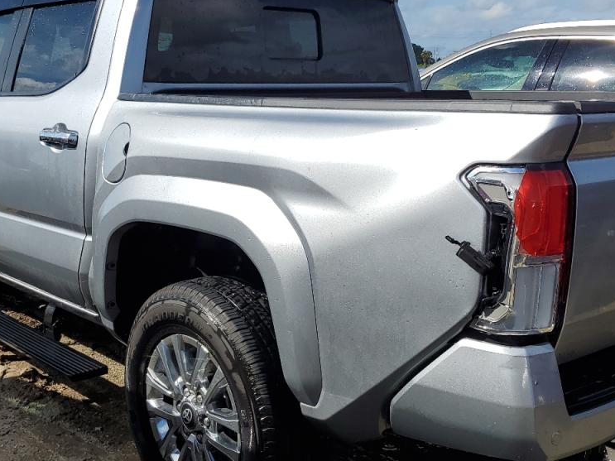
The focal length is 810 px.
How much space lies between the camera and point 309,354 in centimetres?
236

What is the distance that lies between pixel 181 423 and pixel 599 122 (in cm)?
173

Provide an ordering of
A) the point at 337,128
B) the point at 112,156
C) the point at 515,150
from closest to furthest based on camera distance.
the point at 515,150
the point at 337,128
the point at 112,156

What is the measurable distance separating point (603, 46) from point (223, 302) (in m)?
3.81

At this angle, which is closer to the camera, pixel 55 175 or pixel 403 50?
pixel 55 175

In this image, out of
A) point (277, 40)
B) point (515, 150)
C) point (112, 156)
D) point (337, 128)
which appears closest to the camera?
point (515, 150)

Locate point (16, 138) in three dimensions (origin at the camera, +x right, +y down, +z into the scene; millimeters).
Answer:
(-1302, -409, 3667)

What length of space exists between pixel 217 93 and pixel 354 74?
0.88 metres

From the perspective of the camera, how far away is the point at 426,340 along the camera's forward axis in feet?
6.79

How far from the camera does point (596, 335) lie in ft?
6.98

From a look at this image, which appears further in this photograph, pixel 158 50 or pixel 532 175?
pixel 158 50

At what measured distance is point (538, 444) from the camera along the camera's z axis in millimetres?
1966

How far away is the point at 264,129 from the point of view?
2521mm

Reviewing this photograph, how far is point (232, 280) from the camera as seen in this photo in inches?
111

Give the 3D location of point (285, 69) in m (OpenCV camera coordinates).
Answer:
(-0.10, -0.74, 3.77)

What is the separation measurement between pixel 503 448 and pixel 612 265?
546mm

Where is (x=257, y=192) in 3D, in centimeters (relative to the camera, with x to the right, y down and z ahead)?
(-15, -12, 251)

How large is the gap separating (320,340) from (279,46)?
1.84 m

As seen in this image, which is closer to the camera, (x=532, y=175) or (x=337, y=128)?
(x=532, y=175)

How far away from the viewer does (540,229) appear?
75.3 inches

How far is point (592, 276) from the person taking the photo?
79.6 inches

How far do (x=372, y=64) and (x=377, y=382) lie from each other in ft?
7.61

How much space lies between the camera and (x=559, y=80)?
218 inches
